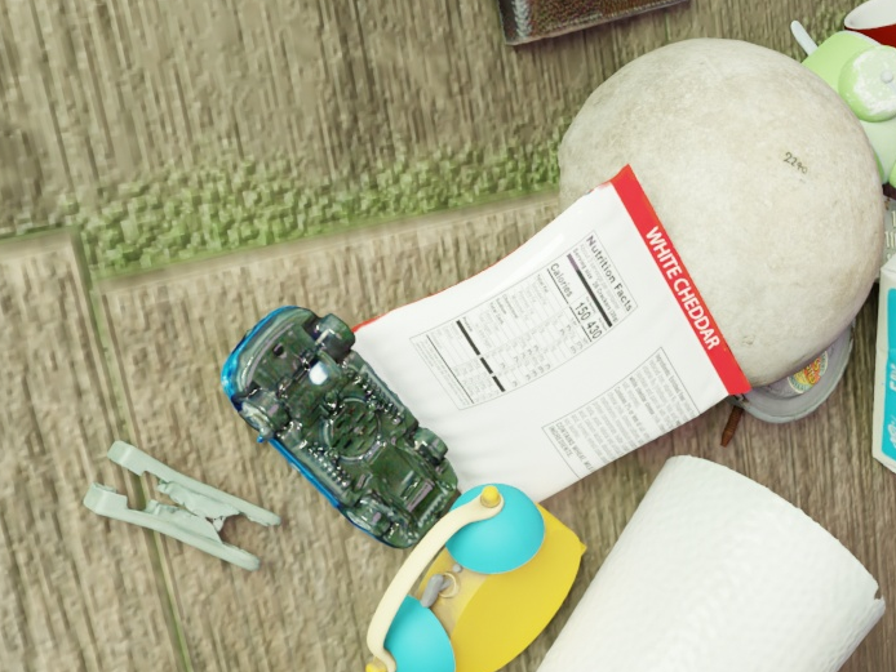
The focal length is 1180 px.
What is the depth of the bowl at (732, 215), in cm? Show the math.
Opposite edges: (604, 81), (855, 320)
True size ≈ 16.6 cm
Size in pixels = √((855 − 604)² + (320 − 81)²) = 347 px
Depth = focal length × true size ÷ size in pixels = 1180 × 16.6 ÷ 347 = 56.4 cm
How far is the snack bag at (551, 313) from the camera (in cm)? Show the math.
Opposite edges: (422, 427), (688, 270)
True size ≈ 13.9 cm
Size in pixels = √((688 − 422)² + (427 − 270)²) = 309 px
Depth = focal length × true size ÷ size in pixels = 1180 × 13.9 ÷ 309 = 53.1 cm
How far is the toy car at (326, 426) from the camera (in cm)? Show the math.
Opposite edges: (255, 325), (426, 532)
True size ≈ 11.1 cm
Size in pixels = √((426 − 255)² + (532 − 325)²) = 268 px
Depth = focal length × true size ÷ size in pixels = 1180 × 11.1 ÷ 268 = 48.9 cm
